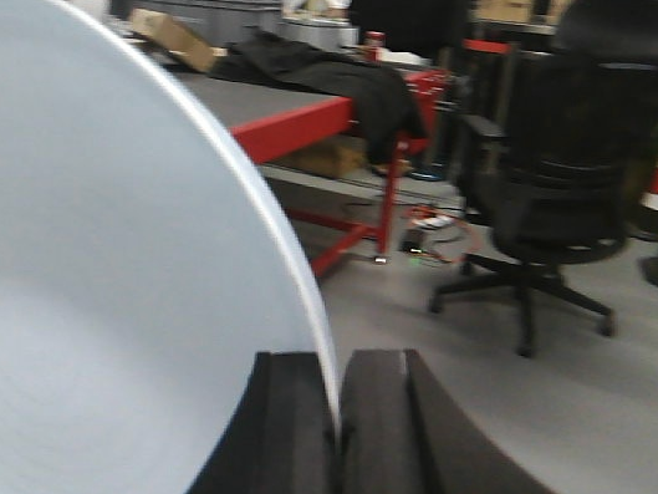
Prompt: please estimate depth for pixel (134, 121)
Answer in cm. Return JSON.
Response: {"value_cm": 12.7}

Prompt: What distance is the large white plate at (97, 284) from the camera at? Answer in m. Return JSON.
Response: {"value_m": 0.157}

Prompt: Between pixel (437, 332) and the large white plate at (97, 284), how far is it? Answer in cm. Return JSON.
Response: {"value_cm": 201.8}

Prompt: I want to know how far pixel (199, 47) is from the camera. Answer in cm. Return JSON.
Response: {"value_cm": 194.3}

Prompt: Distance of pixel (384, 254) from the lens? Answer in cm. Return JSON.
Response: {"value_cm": 263.7}

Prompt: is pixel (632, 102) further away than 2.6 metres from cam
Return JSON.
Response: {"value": false}

